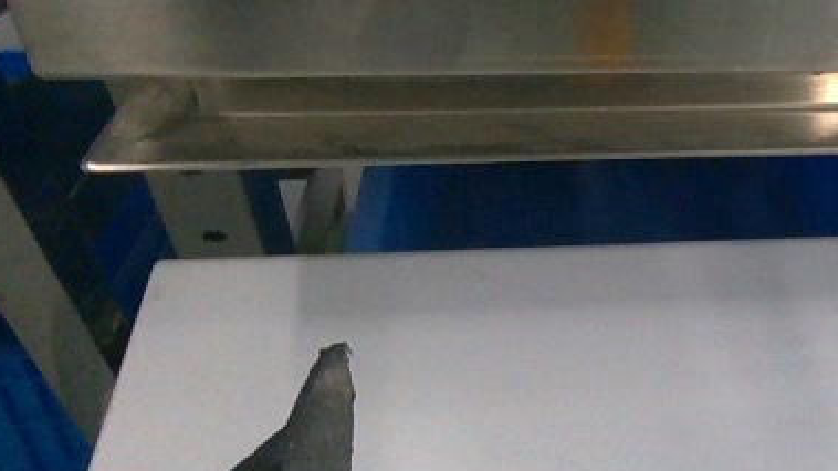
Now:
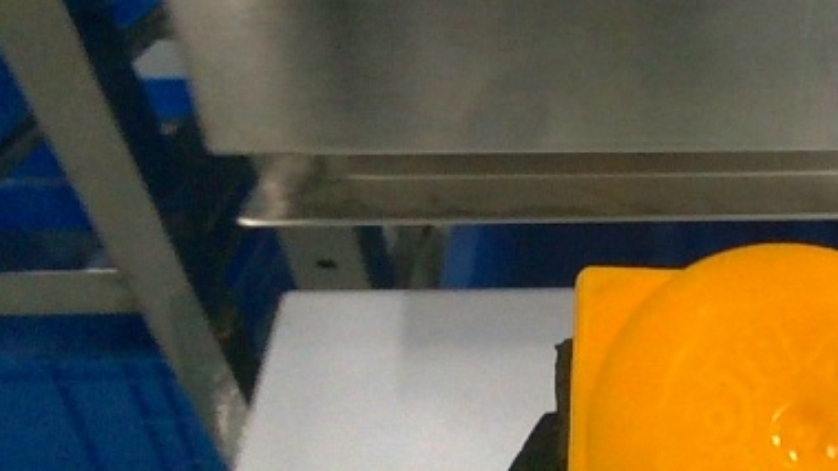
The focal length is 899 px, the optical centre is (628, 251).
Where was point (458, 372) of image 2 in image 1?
[366, 348]
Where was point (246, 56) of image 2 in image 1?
out of view
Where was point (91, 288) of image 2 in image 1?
out of view
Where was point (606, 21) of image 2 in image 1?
out of view
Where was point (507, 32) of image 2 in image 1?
out of view
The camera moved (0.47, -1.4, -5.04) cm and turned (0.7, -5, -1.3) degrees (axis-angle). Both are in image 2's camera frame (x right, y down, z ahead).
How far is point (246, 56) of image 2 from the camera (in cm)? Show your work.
Match in image 1: out of view, so can't triangulate
Estimated depth: about 28.6 cm
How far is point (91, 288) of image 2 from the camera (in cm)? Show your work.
Match in image 1: out of view, so can't triangulate
Estimated depth: about 51.8 cm
